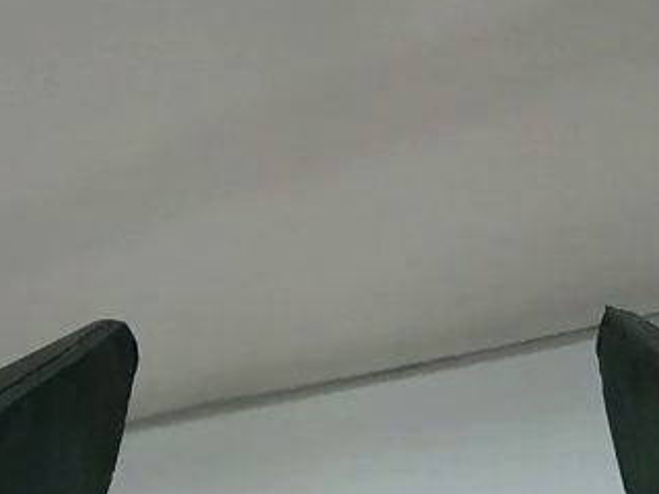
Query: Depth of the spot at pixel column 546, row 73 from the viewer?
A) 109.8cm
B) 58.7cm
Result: B) 58.7cm
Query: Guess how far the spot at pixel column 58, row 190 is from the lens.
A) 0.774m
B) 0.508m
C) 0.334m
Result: A) 0.774m
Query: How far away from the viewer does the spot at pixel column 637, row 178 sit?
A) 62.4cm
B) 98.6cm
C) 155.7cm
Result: A) 62.4cm
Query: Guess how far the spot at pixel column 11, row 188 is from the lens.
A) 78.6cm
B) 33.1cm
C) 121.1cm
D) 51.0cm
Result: A) 78.6cm
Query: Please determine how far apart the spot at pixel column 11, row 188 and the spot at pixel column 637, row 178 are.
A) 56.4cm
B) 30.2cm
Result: A) 56.4cm
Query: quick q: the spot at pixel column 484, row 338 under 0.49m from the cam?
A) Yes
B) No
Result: B) No
